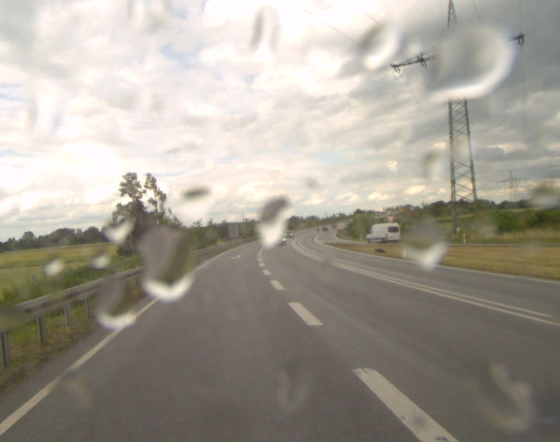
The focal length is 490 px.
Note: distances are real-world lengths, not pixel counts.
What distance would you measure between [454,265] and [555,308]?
13717mm

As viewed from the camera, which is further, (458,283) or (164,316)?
(458,283)

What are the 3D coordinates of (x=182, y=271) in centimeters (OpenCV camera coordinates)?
(-515, 258, 2425)

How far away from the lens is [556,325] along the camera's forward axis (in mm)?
9110

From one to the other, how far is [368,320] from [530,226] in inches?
2174

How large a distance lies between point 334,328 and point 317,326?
0.35 meters

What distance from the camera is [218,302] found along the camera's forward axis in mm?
12490

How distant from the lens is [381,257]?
33.3m

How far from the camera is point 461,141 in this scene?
70.5 m

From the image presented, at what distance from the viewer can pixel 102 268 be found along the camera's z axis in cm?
3050

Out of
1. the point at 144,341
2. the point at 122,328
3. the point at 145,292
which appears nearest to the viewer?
the point at 144,341

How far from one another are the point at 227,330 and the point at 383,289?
763 cm

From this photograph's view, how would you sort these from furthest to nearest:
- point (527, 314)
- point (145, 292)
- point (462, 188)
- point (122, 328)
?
1. point (462, 188)
2. point (145, 292)
3. point (527, 314)
4. point (122, 328)

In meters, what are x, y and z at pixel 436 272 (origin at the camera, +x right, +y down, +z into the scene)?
(6.07, 2.13, 20.74)

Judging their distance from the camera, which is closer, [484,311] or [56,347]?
[56,347]

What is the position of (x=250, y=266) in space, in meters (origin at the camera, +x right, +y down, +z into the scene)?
(-1.93, 2.56, 27.30)

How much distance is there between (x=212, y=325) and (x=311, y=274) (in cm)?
1179

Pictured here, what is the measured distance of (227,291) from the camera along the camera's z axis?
1504 centimetres

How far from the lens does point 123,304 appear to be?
12.9 m

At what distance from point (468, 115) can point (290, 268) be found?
51.7 m

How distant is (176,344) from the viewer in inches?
301

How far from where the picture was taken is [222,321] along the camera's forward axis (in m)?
9.69

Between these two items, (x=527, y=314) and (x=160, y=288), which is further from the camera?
(x=160, y=288)
